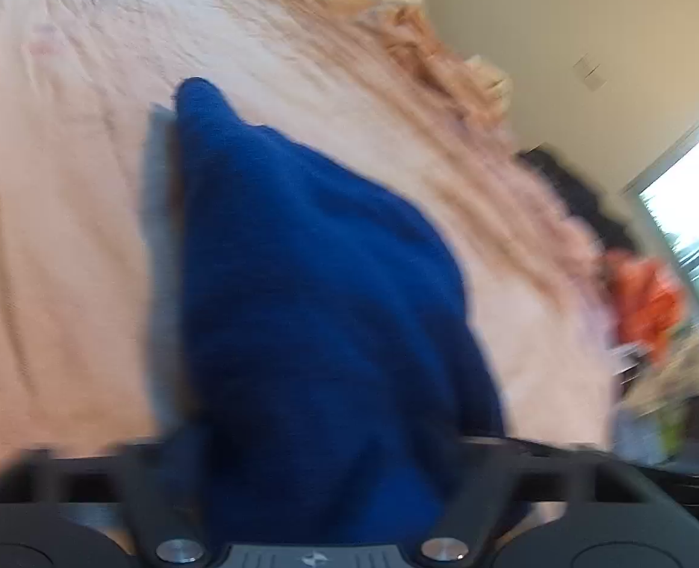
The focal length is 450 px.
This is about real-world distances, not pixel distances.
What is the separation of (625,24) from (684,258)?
1.286 meters

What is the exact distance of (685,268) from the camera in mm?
1974

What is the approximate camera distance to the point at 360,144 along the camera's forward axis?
458 millimetres

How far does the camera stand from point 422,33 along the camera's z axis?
982 mm

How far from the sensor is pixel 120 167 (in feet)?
0.628

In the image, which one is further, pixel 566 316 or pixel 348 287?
pixel 566 316

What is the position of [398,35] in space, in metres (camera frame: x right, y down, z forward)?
(0.123, -0.572, 0.922)

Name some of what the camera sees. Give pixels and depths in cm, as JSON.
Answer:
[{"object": "crumpled peach-coloured blanket", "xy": [426, 52], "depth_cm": 96.6}, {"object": "orange cloth", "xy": [648, 299], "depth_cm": 93.2}]

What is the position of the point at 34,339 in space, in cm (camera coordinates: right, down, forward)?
(-9.9, 1.6, 11.6)

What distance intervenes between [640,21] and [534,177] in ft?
5.894

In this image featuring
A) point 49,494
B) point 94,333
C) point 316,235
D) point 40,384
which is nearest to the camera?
point 49,494

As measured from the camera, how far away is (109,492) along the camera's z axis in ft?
0.241

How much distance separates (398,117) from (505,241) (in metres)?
0.247

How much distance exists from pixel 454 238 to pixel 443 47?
2.736 ft

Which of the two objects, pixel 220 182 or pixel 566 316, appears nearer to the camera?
pixel 220 182

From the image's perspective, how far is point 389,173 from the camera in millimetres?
461

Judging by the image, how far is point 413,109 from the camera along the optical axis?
727mm

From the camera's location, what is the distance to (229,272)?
0.481 ft
